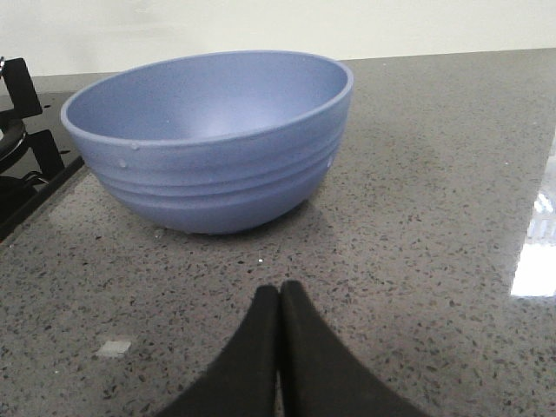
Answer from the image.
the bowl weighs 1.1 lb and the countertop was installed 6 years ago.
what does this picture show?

a periwinkle blue bowl sits on a speckled stone-look countertop, with part of a black stove-like thing at the left and the dark tip of a gripper at the bottom.

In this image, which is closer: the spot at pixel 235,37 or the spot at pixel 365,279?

spot at pixel 365,279

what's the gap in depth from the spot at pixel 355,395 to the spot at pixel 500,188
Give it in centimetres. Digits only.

19.1

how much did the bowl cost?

i can't tell the price of the bowl from a photo.

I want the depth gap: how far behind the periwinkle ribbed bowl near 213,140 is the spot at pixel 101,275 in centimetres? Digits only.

5.1

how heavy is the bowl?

1.1 lb

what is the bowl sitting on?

it's sitting on a speckled countertop.

